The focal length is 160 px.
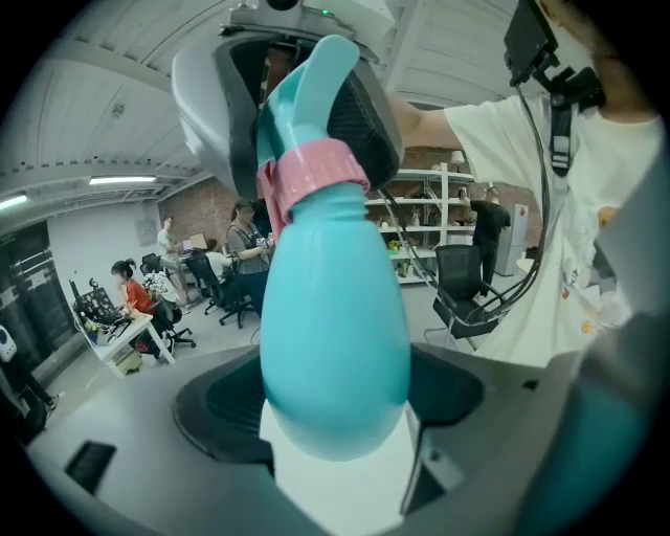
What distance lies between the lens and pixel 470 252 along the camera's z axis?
134.1cm

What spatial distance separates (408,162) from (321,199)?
3.460 m

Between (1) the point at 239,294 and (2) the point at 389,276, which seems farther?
(1) the point at 239,294

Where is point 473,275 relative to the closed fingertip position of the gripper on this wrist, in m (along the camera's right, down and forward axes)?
(1.422, 0.029, 1.199)

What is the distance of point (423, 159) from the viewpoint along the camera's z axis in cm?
245.3

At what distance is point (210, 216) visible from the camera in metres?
2.959

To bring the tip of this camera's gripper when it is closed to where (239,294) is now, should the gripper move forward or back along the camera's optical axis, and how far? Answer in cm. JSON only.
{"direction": "forward", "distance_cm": 195.4}

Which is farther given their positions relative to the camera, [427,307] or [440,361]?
[427,307]

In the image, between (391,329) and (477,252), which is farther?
(477,252)

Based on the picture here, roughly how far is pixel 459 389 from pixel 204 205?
4392 mm

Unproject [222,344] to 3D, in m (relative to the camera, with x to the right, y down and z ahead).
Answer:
(-1.435, 0.993, 1.661)

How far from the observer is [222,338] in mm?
1765

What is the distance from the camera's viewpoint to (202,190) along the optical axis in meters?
2.766

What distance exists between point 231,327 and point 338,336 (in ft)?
8.503

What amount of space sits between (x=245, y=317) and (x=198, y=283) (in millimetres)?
1012

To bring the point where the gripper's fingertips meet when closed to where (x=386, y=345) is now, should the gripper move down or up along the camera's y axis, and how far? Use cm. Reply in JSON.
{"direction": "up", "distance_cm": 2.4}

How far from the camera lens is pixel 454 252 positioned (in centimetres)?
136.3

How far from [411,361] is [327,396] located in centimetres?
4.7

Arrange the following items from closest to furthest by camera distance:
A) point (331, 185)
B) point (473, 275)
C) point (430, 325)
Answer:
point (331, 185), point (473, 275), point (430, 325)

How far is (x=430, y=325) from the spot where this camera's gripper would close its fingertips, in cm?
222.8

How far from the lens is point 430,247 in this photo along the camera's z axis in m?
2.862

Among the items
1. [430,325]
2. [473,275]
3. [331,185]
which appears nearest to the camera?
[331,185]

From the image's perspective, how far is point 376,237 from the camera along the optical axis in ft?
0.199

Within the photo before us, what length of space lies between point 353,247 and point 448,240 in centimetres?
328.4

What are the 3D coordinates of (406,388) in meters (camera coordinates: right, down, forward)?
(0.035, 0.058, 0.061)

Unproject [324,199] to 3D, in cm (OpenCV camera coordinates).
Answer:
(-0.4, -2.4, 5.3)

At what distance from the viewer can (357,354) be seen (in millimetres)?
50
